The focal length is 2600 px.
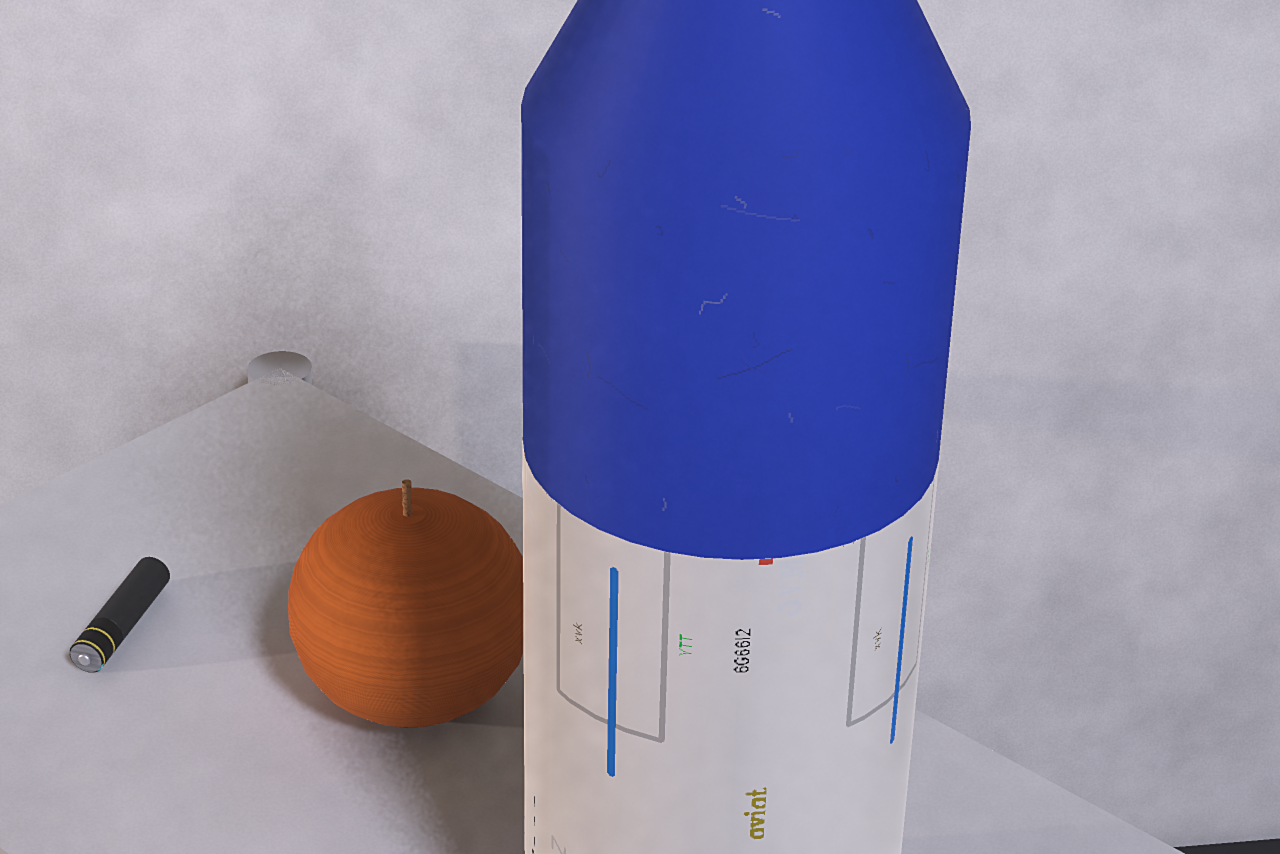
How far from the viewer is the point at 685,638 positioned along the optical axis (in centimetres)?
52.6

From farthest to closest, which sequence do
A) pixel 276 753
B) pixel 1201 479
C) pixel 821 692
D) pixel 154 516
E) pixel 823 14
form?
pixel 1201 479
pixel 154 516
pixel 276 753
pixel 821 692
pixel 823 14

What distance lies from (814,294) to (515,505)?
332 millimetres

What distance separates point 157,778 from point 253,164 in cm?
24.5

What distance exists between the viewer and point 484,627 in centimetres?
68.3

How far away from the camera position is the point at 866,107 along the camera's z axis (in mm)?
477

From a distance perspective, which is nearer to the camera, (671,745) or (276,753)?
(671,745)

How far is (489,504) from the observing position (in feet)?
2.64

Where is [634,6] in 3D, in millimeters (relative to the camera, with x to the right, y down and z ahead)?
(-1, -77, 479)

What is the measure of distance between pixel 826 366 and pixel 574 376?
5.0cm

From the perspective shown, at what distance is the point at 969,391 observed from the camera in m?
0.95

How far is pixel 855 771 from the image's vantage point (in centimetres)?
55.6

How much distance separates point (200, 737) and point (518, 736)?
8.6 cm

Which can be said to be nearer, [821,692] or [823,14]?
[823,14]

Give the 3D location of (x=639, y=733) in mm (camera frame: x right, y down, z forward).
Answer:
(0, 64, 543)

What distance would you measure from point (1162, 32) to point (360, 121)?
27.2 centimetres

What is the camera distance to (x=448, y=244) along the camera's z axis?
885mm

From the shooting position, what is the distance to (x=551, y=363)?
514 millimetres

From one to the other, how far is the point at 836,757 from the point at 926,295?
0.11 m

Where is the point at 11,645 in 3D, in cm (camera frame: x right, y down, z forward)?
(-17.9, 6.2, 74.0)

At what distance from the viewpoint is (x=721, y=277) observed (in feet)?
1.58

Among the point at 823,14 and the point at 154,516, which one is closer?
the point at 823,14

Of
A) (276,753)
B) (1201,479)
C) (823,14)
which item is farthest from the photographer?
(1201,479)
